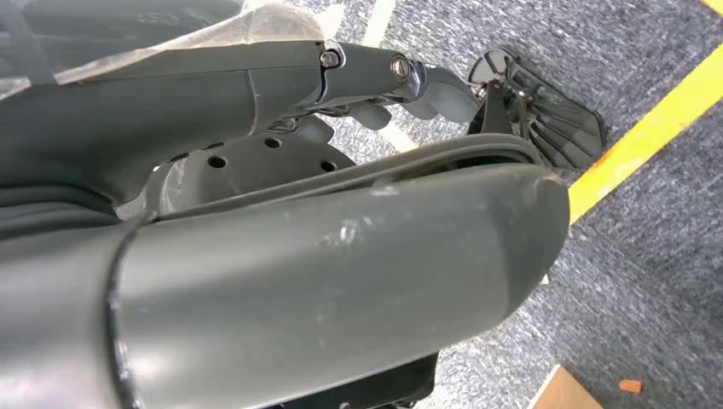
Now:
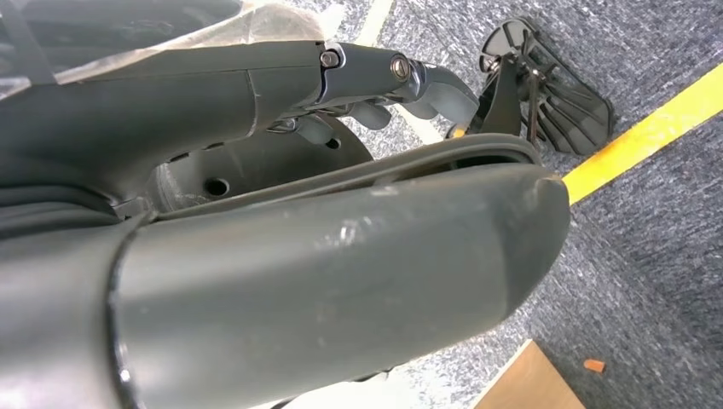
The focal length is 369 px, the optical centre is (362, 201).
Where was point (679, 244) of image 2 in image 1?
[695, 246]
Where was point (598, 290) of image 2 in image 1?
[620, 304]
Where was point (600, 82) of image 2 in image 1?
[585, 96]
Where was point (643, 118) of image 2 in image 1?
[633, 124]
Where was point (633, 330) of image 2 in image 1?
[665, 342]
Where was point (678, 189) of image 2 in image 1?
[681, 190]
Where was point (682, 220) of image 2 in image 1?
[692, 220]
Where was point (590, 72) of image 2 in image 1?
[574, 87]
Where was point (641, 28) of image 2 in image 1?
[616, 42]
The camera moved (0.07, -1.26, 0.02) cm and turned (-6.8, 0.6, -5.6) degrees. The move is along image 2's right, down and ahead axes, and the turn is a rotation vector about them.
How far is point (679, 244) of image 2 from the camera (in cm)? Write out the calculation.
In image 1: (695, 246)
Lens distortion: small
Corrected for the turn = (695, 246) rotated by (6.8, -0.6, 5.6) degrees = (680, 233)
Parallax in y = 233 - 244 = -11 px
Pixels from centre = 233 - 201 = 32 px
Depth = (focal length * move down - pixels from centre * move ahead) / parallax = (369 * (-1.26) - 32 * 0.02) / (-11) = (-464.94 - 0.64) / (-11) = -465.58 / (-11) = 42.3 cm
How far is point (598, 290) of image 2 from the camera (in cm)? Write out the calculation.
In image 1: (620, 304)
Lens distortion: small
Corrected for the turn = (620, 304) rotated by (6.8, -0.6, 5.6) degrees = (598, 281)
Parallax in y = 281 - 290 = -9 px, too small to triangulate
Depth ≈ 49.8 cm
